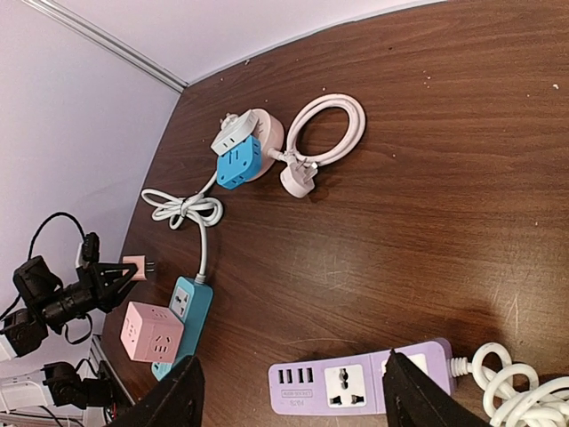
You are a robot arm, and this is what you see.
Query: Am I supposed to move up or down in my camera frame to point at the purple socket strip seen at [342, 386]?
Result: Down
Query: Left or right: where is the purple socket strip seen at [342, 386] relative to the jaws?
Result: Right
